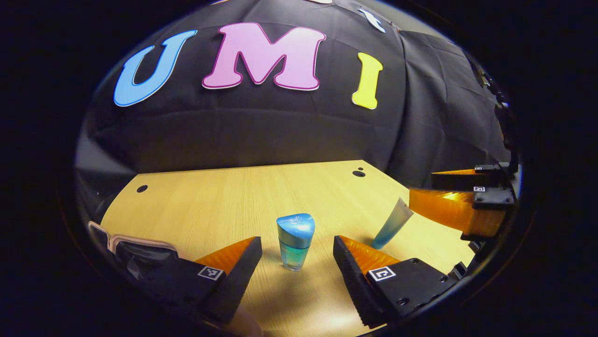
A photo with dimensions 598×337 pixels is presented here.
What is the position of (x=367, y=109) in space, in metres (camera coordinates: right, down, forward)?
(0.285, -0.309, 0.566)

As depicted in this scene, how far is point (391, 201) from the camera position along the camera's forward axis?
42.3cm

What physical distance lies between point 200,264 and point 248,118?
0.464 meters

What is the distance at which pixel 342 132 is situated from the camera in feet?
1.931

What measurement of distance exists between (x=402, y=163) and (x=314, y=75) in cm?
73.7

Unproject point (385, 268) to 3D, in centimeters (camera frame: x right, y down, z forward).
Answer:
(5.3, 7.0, 6.6)

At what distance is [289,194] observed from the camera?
1.370ft

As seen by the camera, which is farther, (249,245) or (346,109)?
(346,109)

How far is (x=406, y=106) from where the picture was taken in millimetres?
638

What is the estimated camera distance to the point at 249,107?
1.356 ft

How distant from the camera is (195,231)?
0.237 meters

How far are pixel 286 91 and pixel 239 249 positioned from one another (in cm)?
48.2

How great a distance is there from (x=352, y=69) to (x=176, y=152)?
748mm

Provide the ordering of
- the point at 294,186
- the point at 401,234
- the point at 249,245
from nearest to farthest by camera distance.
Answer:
the point at 249,245
the point at 401,234
the point at 294,186

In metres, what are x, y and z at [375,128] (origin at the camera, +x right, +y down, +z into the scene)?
(0.351, -0.233, 0.641)

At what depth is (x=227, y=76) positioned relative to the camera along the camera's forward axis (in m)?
0.319

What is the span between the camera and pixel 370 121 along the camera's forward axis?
0.609m

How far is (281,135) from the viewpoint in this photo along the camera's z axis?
50.9cm

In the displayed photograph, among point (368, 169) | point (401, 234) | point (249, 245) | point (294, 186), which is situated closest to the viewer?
point (249, 245)

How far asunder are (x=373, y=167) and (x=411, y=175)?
337 millimetres

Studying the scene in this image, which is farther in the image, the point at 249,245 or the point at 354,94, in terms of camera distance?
the point at 354,94

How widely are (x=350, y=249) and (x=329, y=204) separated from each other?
28.4cm

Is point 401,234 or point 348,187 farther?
point 348,187
